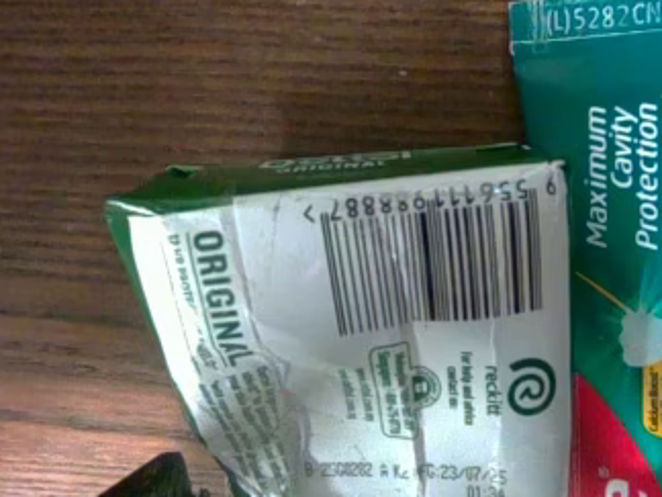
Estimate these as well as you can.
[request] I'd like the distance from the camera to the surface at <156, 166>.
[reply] About 11 cm from the camera.
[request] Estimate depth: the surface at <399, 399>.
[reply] Somewhere near 8 cm.
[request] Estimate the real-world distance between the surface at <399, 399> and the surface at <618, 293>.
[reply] Best guess: 3 cm.
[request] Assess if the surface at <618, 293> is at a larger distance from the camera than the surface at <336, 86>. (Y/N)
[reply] N.
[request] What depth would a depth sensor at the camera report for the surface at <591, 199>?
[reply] About 8 cm.
